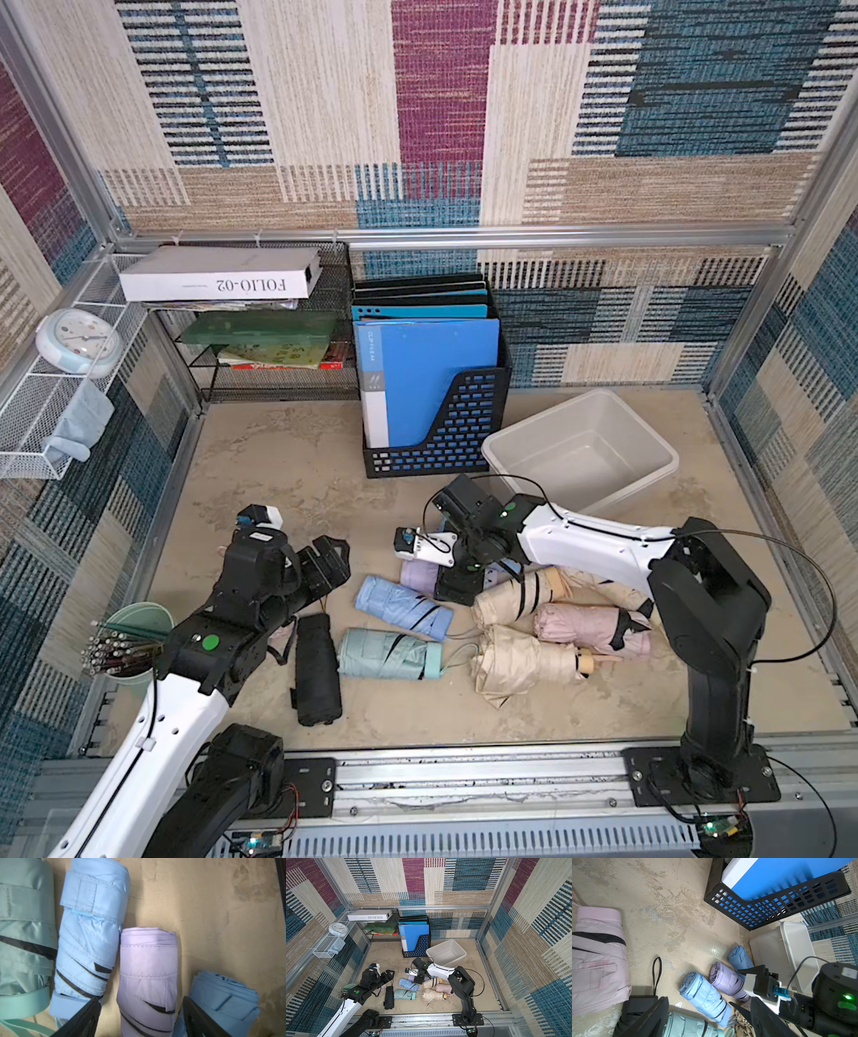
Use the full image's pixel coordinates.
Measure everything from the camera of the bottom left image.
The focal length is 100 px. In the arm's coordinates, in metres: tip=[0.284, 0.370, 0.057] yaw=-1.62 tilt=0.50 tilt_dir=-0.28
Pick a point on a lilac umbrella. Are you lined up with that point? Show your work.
Lilac umbrella: pixel (148, 975)
Going straight down, the gripper lands at: (142, 1004)
Offset right in the image ≈ 0.006 m
Offset up in the image ≈ 0.026 m
Image right, in the arm's axes = (cos(yaw), sin(yaw)) = (cos(-1.62), sin(-1.62)) = (-0.049, -0.999)
Image up, in the arm's axes = (-sin(yaw), cos(yaw)) = (0.999, -0.049)
Move = offset right * image right + offset up * image up = 0.006 * (-0.049, -0.999) + 0.026 * (0.999, -0.049) = (0.026, -0.007) m
New position = tip + move = (0.284, 0.370) + (0.026, -0.007) = (0.310, 0.363) m
Length of the move = sqrt(0.026^2 + (-0.007)^2) = 0.027 m
Lined up (within 0.02 m)? 0.027 >= 0.02, so no
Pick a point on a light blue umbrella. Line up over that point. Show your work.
Light blue umbrella: pixel (91, 932)
Going straight down, the gripper lands at: (142, 1004)
Offset right in the image ≈ -0.047 m
Offset up in the image ≈ 0.063 m
Image right, in the arm's axes = (cos(yaw), sin(yaw)) = (cos(-1.62), sin(-1.62)) = (-0.049, -0.999)
Image up, in the arm's axes = (-sin(yaw), cos(yaw)) = (0.999, -0.049)
Move = offset right * image right + offset up * image up = -0.047 * (-0.049, -0.999) + 0.063 * (0.999, -0.049) = (0.065, 0.044) m
New position = tip + move = (0.284, 0.370) + (0.065, 0.044) = (0.349, 0.414) m
Length of the move = sqrt(0.065^2 + 0.044^2) = 0.078 m
Lined up already (within 0.02 m)? 0.078 >= 0.02, so no
